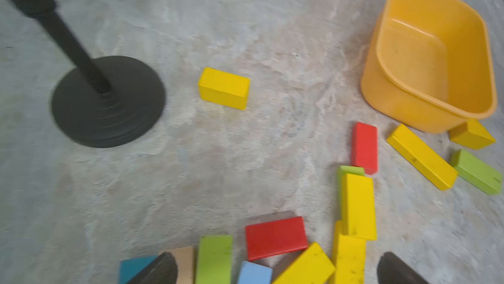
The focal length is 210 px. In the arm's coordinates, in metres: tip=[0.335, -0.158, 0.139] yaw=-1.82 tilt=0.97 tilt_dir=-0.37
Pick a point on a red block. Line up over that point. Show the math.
Red block: at (277, 237)
Where the gripper would land: (258, 259)
Error right in the picture ≈ 0.017 m
Error up in the picture ≈ 0.017 m
Picture right, in the arm's axes = (cos(yaw), sin(yaw)) = (cos(-1.82), sin(-1.82)) = (-0.247, -0.969)
Picture up, in the arm's axes = (-sin(yaw), cos(yaw)) = (0.969, -0.247)
Move = error right * picture right + error up * picture up = 0.017 * (-0.247, -0.969) + 0.017 * (0.969, -0.247) = (0.012, -0.021) m
Target = tip + move = (0.335, -0.158) + (0.012, -0.021) = (0.347, -0.179) m
Length of the move = sqrt(0.012^2 + (-0.021)^2) = 0.024 m
Lined up already (within 0.02 m)? 0.024 >= 0.02, so no
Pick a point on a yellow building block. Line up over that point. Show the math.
Yellow building block: at (298, 283)
Where the gripper would land: (258, 259)
Error right in the picture ≈ 0.035 m
Error up in the picture ≈ -0.018 m
Picture right, in the arm's axes = (cos(yaw), sin(yaw)) = (cos(-1.82), sin(-1.82)) = (-0.247, -0.969)
Picture up, in the arm's axes = (-sin(yaw), cos(yaw)) = (0.969, -0.247)
Move = error right * picture right + error up * picture up = 0.035 * (-0.247, -0.969) + (-0.018) * (0.969, -0.247) = (-0.026, -0.029) m
Target = tip + move = (0.335, -0.158) + (-0.026, -0.029) = (0.309, -0.187) m
Length of the move = sqrt((-0.026)^2 + (-0.029)^2) = 0.039 m
Lined up already (within 0.02 m)? 0.039 >= 0.02, so no
